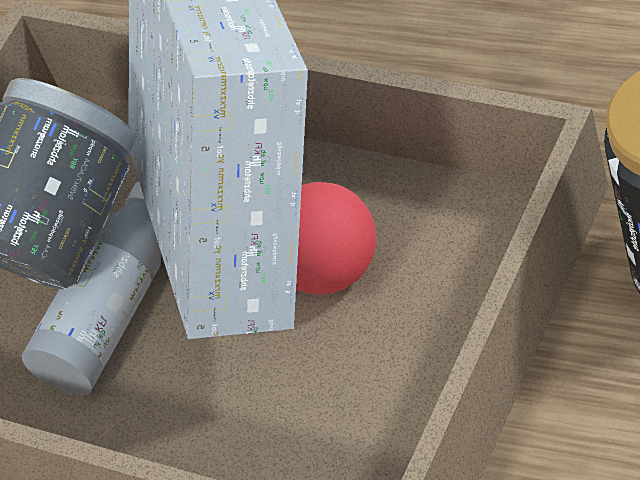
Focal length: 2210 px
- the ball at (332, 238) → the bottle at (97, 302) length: 0.15 m
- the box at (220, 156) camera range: 1.17 m
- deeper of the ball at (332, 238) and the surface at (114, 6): the surface at (114, 6)
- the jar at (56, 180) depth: 1.27 m
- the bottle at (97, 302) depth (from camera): 1.31 m
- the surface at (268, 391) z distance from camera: 1.30 m
